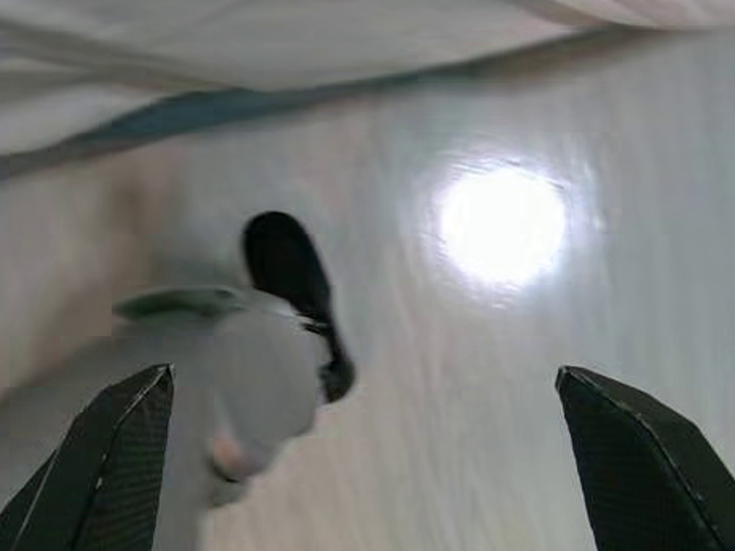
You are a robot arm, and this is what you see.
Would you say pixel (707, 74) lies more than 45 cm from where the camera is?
yep
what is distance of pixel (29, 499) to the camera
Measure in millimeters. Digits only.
73
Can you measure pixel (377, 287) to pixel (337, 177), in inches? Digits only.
4.3
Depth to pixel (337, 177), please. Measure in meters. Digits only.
0.608
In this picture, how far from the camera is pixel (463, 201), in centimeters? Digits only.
61.8
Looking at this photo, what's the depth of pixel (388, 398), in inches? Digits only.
24.8
